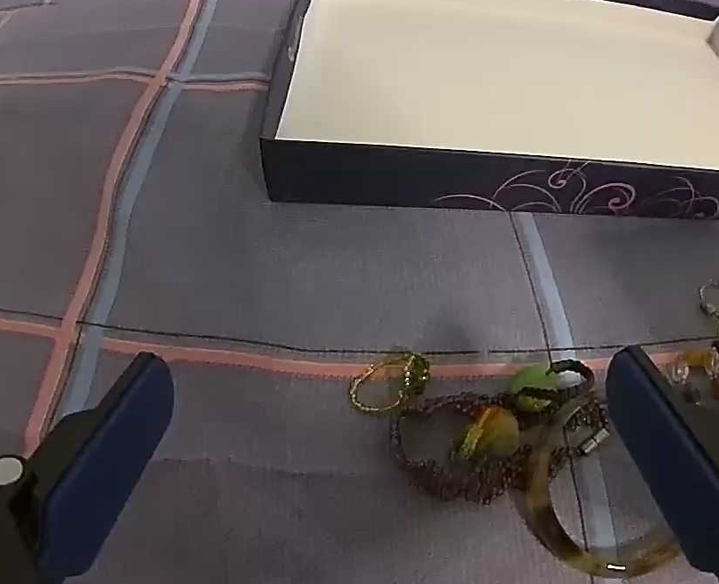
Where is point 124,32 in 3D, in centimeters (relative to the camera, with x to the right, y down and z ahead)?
(-14.9, -15.5, 28.3)

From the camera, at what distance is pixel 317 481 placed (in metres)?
0.149

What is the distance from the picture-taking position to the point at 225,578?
13.1cm

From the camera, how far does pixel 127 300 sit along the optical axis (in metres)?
0.181

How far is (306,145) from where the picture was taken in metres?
0.186

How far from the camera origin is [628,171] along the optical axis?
0.185m

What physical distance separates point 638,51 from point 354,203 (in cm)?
23.0

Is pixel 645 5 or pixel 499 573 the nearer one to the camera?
pixel 499 573

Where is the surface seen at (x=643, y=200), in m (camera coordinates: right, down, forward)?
(0.117, -0.034, 0.198)

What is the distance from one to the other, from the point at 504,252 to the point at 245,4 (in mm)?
235

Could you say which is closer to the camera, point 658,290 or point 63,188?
point 658,290

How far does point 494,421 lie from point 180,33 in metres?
0.273

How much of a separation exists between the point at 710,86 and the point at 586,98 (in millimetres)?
107

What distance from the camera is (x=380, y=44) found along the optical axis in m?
0.276

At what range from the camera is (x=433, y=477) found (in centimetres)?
15.0

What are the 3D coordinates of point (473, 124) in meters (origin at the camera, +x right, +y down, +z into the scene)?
(0.054, -0.077, 0.239)

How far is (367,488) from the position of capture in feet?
0.488

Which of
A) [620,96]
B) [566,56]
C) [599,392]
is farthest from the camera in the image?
[566,56]

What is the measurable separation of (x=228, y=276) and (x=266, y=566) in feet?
0.331

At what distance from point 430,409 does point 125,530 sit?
9.9 cm

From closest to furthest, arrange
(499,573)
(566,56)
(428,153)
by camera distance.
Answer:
1. (499,573)
2. (428,153)
3. (566,56)

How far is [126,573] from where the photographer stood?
0.129m

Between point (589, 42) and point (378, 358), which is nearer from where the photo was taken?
point (378, 358)
